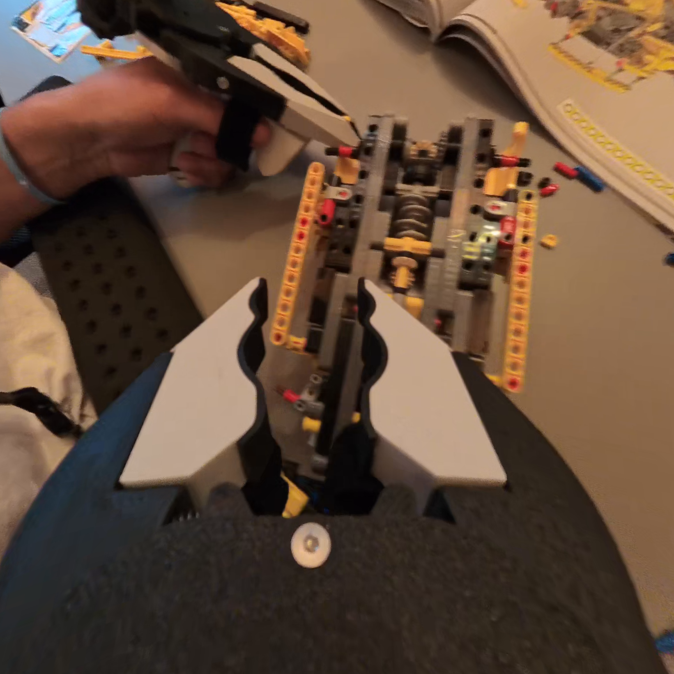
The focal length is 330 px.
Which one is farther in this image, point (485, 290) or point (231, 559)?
point (485, 290)

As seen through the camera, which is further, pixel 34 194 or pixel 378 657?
pixel 34 194

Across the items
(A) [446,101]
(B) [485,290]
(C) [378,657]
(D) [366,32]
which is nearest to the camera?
(C) [378,657]

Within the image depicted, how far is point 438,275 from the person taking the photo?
0.171m

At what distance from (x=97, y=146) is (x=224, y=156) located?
93 millimetres

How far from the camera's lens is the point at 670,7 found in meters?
0.247

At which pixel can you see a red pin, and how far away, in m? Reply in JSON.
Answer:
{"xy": [345, 150], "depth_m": 0.203}

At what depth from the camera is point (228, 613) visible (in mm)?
45

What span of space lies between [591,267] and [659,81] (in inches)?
6.04

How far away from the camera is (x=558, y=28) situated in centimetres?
24.0

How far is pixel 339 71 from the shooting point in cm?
28.6

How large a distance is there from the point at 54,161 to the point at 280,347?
215 millimetres

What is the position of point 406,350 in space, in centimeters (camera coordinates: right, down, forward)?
(1.9, 0.3, 9.5)

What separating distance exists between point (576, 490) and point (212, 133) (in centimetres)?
25.1

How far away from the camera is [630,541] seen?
19.9 centimetres

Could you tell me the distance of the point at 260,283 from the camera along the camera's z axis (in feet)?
0.408

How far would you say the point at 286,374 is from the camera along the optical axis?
9.45 inches

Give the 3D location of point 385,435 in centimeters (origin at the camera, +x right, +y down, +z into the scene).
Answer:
(1.0, 2.0, 7.2)
